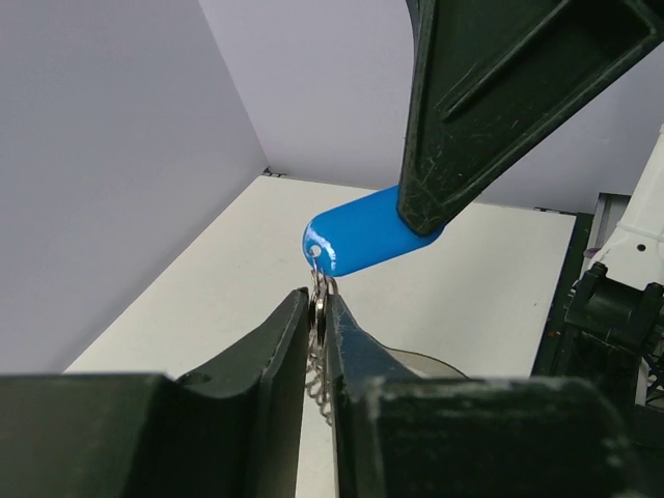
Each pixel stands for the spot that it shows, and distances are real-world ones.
Query: Report the point-to-point distance between point <562, 282> and point <634, 228>. Answer in a sentence.
Result: It comes to 8.8 in.
Query: Which of these is closer to the viewer: point <447, 140> or point <247, 274>? Answer in a sentence.
Result: That would be point <447, 140>.
Query: How far is point <210, 234> located from point <247, 274>? Tell me briefly.
Result: roughly 7.4 in
Query: How far does point <634, 228> lie from the point of view of this shot? Tell me briefly.
Result: Estimated at 14.5 in.
Query: Does point <210, 234> fall at a range of less than 80 in from the camera? (yes/no)
Result: Yes
Query: Depth to point <542, 308>, please. Tell me briefly.
Result: About 21.9 in from the camera.
